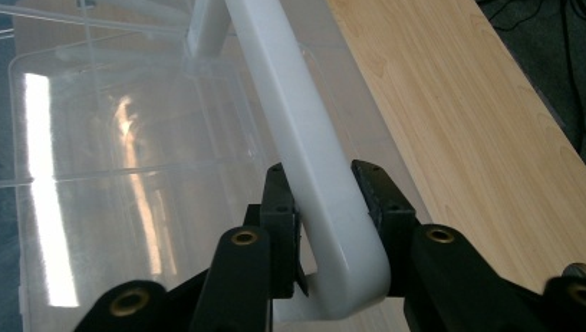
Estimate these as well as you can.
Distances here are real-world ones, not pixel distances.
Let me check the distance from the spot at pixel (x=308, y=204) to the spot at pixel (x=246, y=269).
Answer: 0.028 m
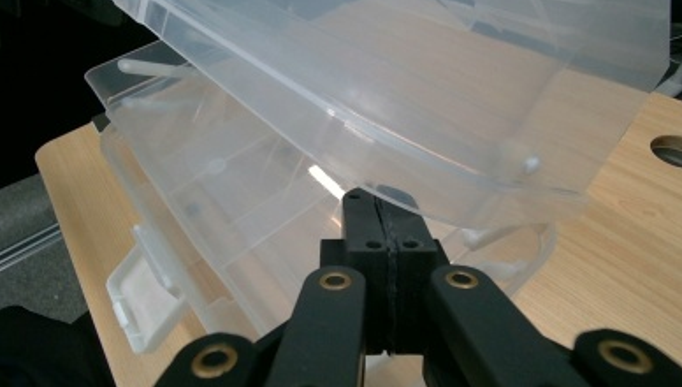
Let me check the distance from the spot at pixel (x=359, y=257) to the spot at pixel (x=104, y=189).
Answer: 0.444 m
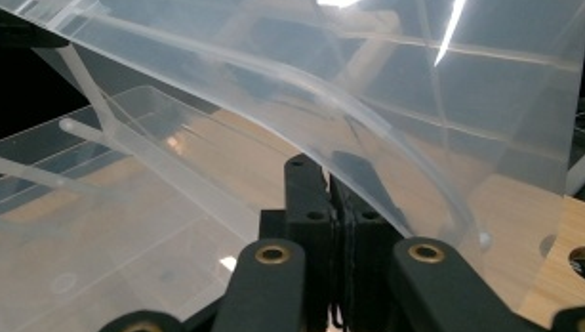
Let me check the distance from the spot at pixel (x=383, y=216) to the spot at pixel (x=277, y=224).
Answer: 0.022 m
